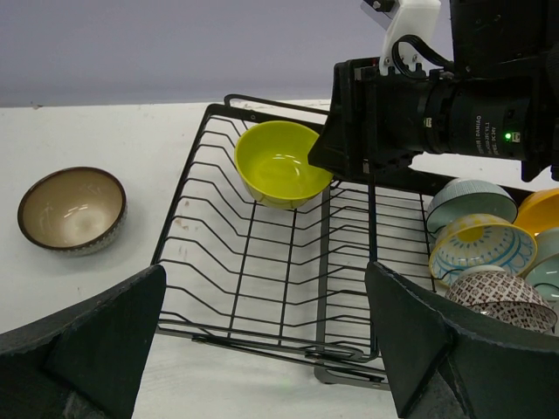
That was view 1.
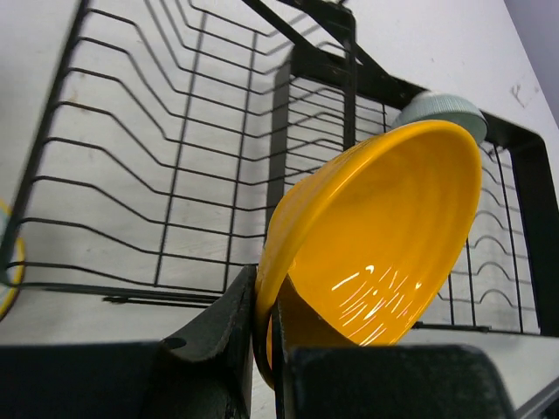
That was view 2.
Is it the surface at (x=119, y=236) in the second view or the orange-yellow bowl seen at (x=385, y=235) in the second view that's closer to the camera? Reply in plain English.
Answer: That would be the orange-yellow bowl seen at (x=385, y=235) in the second view.
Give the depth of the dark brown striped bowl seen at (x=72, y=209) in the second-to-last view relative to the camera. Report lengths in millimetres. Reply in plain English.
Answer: Somewhere near 424 millimeters.
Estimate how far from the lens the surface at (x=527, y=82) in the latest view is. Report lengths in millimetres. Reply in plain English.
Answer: Close to 650 millimeters.
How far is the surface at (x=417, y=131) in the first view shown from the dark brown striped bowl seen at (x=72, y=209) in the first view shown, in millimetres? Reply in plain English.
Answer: It comes to 408 millimeters.
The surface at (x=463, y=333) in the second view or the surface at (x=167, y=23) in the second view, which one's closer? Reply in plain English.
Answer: Closer: the surface at (x=167, y=23) in the second view
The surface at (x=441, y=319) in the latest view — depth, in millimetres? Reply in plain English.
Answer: Estimated at 420 millimeters.
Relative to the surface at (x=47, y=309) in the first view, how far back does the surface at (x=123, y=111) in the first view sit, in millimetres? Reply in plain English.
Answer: About 168 millimeters.
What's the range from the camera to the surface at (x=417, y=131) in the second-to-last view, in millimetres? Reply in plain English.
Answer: Maybe 262 millimeters.
